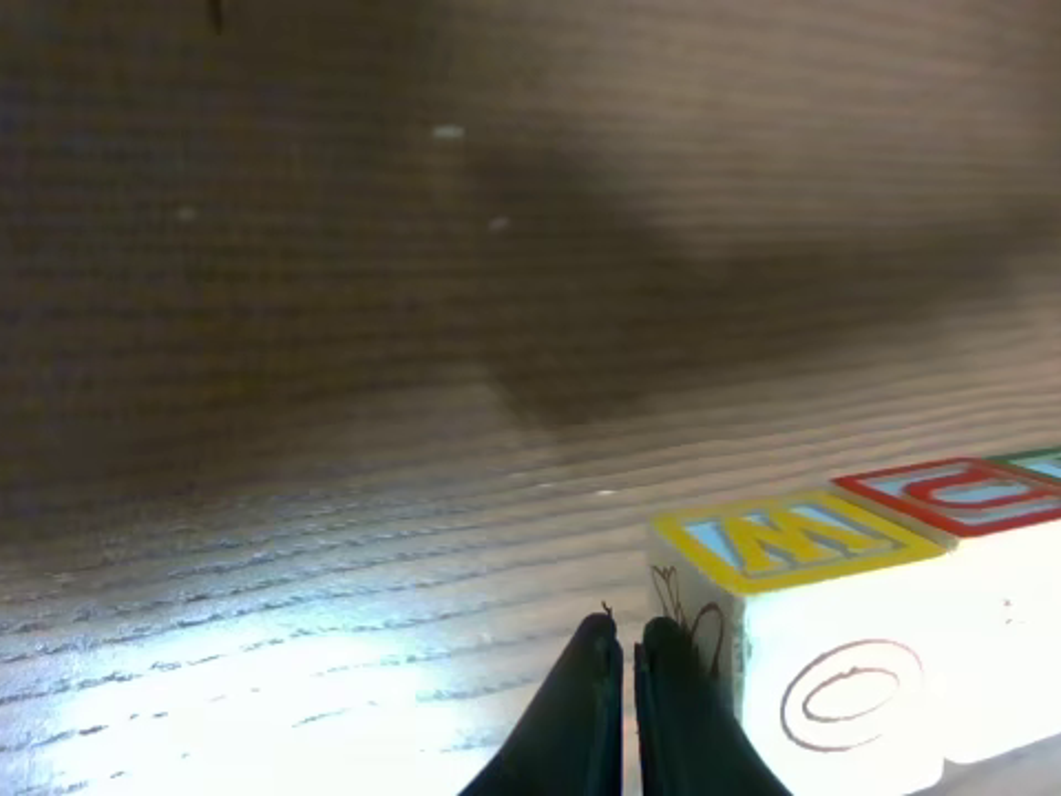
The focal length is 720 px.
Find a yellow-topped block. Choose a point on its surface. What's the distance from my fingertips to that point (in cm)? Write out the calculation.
Where the fingertips would meet: at (625, 654), depth ≈ 9.5 cm
Yellow-topped block: at (807, 598), depth ≈ 7.8 cm
Ahead = object depth - fingertip depth = 7.8 - 9.5 = -1.7 cm
Right of the fingertips ≈ 2.0 cm
Down from the fingertips ≈ -1.2 cm
Distance = √(ahead² + right² + down²) = √((-1.7)² + 2.0² + (-1.2)²) = 2.9 cm
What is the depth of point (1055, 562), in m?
0.09
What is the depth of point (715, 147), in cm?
15.5
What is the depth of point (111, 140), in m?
0.10
